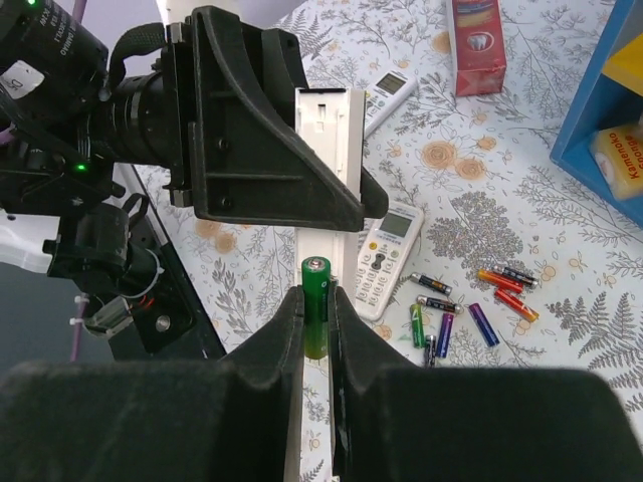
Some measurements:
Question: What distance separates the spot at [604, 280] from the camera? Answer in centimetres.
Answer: 37.1 cm

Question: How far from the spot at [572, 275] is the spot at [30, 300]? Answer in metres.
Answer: 0.682 m

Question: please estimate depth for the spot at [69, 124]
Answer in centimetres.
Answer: 24.5 cm

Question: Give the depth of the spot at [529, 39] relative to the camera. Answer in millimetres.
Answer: 497 mm

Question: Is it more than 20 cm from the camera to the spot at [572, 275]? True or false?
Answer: true

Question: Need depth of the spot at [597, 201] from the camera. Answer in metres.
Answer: 0.400 m

